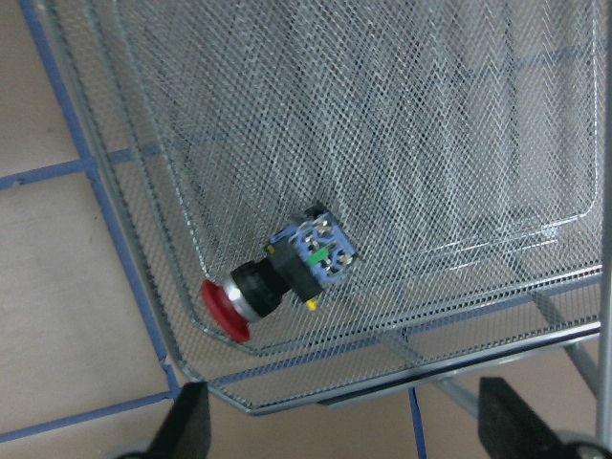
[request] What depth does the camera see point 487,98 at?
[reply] 33.6 centimetres.
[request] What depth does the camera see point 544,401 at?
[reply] 52.8 centimetres.
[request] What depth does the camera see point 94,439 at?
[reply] 46.4 centimetres.
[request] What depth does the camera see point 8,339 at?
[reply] 41.7 centimetres.
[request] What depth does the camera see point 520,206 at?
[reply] 35.7 centimetres.
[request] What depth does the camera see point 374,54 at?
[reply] 32.1 centimetres.
